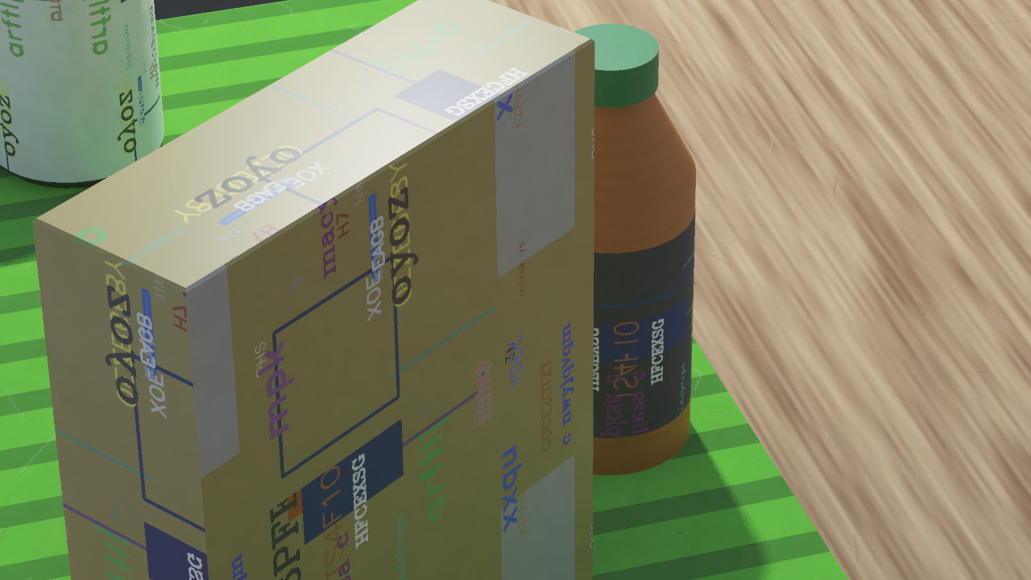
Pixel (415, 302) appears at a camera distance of 0.86m.
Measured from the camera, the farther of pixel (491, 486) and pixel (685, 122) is pixel (685, 122).
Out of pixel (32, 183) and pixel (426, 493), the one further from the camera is pixel (32, 183).
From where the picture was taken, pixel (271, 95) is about 0.86m away.
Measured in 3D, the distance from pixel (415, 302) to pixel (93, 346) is 0.09m.
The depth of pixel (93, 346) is 0.82m.
